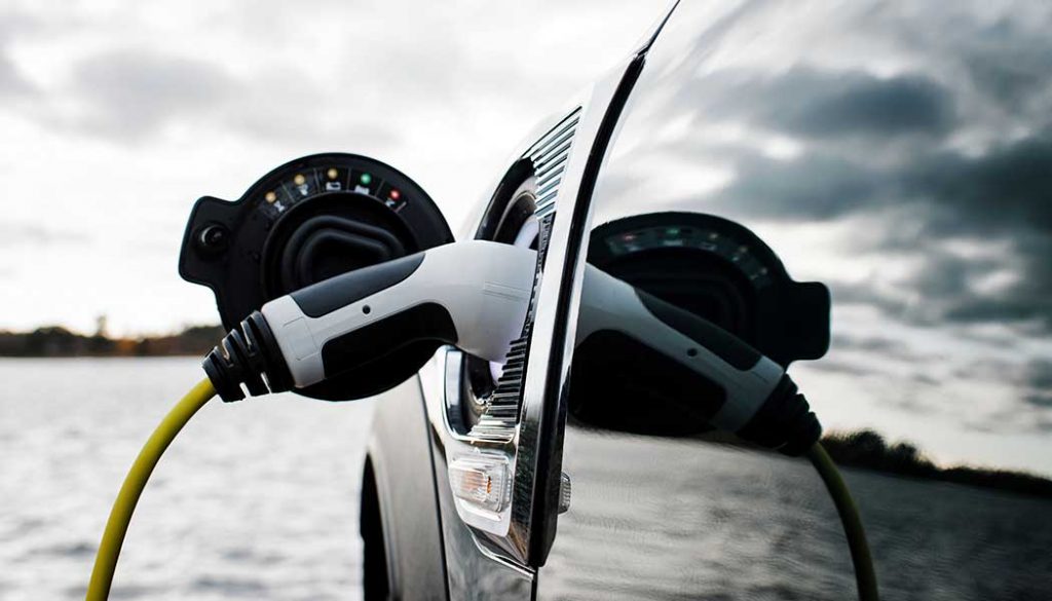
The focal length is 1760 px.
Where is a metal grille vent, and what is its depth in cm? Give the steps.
Position in the image: (518, 353)
Endpoints: (495, 439), (577, 108)
Span in the image = sqrt((577 - 495)^2 + (439 - 108)^2) = 341 px
Real span: about 20.6 cm
Distance = focal length * real span / span in the image = 1760 * 20.6 / 341 = 106.3 cm
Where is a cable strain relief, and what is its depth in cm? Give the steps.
Position in the image: (248, 362)
Endpoints: (217, 392), (272, 336)
Span in the image = sqrt((272 - 217)^2 + (392 - 336)^2) = 78 px
Real span: about 4.9 cm
Distance = focal length * real span / span in the image = 1760 * 4.9 / 78 = 110.6 cm
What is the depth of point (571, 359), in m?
0.948
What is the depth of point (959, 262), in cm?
73.0
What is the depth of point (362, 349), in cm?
105.7
